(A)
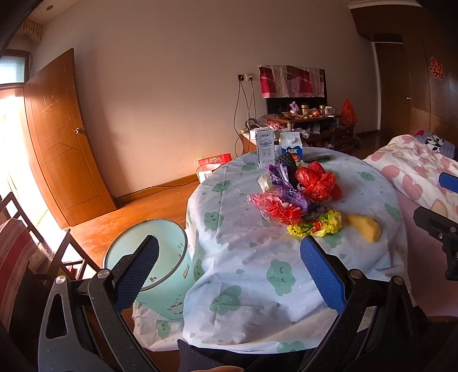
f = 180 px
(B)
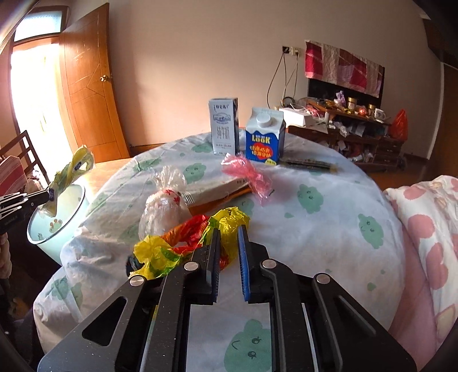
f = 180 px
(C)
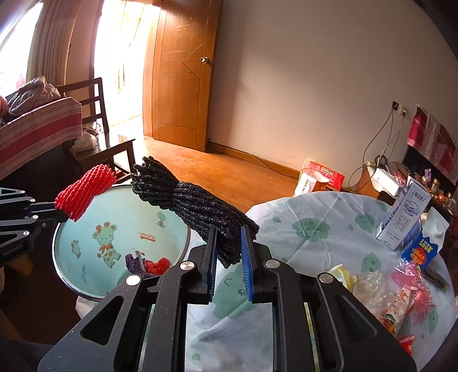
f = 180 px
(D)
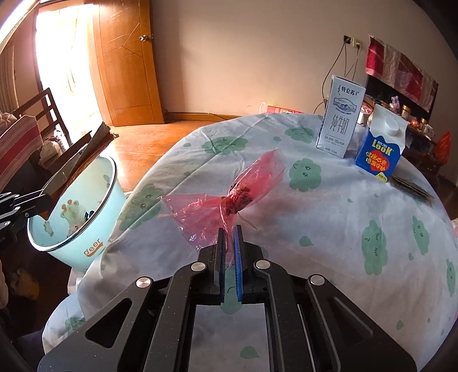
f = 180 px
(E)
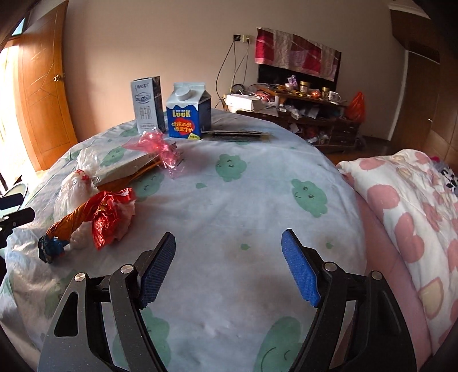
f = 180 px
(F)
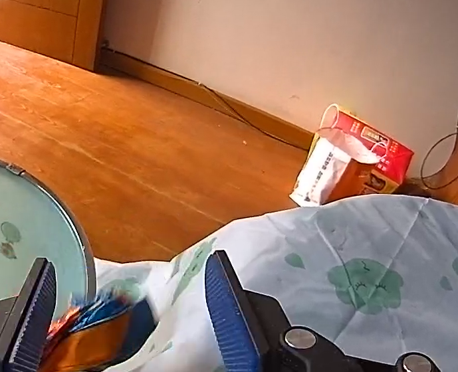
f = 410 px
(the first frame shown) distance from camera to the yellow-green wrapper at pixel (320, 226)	284 mm
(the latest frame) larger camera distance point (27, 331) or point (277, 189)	Point (277, 189)
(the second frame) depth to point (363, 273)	147 mm
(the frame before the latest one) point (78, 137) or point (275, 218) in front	Point (275, 218)
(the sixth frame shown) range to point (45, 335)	91 mm
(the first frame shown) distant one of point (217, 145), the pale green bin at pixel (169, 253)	Point (217, 145)
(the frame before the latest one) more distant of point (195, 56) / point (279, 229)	Point (195, 56)
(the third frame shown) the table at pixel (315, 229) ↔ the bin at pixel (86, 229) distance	398 mm
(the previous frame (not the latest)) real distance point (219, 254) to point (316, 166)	201 mm
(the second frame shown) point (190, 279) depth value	70 mm
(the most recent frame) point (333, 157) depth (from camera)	1301 mm
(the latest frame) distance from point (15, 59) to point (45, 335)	1933 mm
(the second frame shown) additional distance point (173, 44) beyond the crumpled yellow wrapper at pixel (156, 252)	1086 mm
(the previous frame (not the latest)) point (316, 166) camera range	251 mm
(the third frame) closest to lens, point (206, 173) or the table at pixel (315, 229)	The table at pixel (315, 229)
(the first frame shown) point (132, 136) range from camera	1568 mm
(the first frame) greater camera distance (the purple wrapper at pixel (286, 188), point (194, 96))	Point (194, 96)
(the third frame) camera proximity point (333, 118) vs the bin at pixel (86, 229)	The bin at pixel (86, 229)
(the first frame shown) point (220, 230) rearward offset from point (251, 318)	138 mm
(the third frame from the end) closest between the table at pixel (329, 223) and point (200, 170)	The table at pixel (329, 223)
